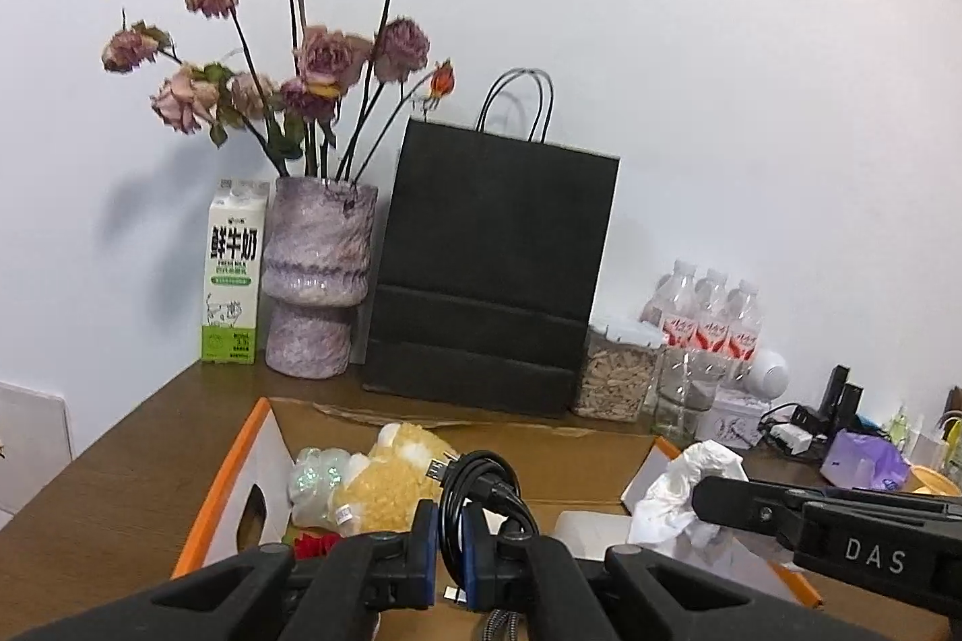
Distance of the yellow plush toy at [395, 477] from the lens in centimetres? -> Looks like 29.4 centimeters.
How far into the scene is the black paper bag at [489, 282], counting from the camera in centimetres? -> Somewhere near 57.8 centimeters.
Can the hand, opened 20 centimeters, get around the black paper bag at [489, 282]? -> nope
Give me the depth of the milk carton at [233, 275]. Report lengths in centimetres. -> It's 57.7 centimeters away.
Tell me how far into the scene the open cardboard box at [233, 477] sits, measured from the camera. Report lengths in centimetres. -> Roughly 26.0 centimeters.
